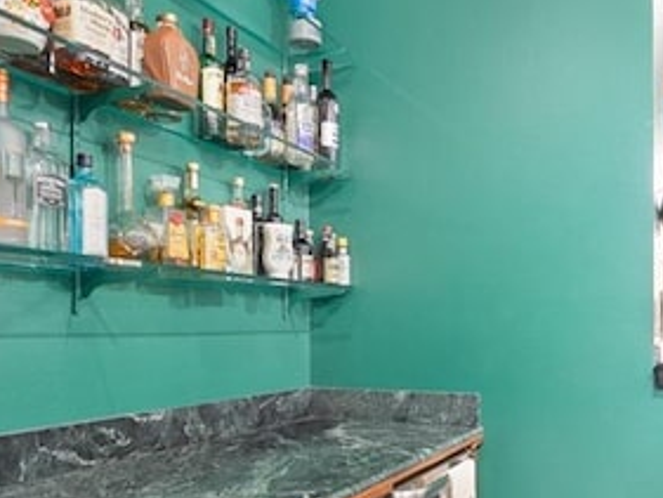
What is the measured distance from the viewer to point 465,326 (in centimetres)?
202

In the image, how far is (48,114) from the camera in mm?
1494

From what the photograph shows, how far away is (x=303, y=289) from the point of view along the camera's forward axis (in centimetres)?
216

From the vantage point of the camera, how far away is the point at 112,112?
164cm

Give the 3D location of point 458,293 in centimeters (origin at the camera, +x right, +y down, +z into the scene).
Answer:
(41, 15, 204)

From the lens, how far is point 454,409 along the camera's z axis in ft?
6.49

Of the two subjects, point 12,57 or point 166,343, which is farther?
point 166,343

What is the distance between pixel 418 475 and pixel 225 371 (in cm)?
67

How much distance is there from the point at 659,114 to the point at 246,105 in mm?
1228

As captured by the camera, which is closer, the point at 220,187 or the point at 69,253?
the point at 69,253

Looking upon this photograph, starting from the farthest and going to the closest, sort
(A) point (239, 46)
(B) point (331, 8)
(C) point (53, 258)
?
1. (B) point (331, 8)
2. (A) point (239, 46)
3. (C) point (53, 258)

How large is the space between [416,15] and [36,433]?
166cm

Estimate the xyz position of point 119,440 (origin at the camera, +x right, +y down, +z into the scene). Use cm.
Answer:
(-46, 44, 151)

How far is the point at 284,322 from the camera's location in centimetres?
215

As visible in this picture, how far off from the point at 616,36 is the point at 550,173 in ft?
1.41

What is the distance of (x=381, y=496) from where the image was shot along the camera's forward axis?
4.28ft

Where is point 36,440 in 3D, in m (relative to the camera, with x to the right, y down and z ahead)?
(-0.56, 0.38, 1.35)

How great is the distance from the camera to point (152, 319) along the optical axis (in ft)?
5.52

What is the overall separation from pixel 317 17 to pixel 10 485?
1.67 m

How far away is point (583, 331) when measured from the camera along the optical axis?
6.05 feet

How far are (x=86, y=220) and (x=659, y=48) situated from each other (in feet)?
5.59

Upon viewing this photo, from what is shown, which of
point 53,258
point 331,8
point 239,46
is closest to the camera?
point 53,258

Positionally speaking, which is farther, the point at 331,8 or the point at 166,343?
the point at 331,8
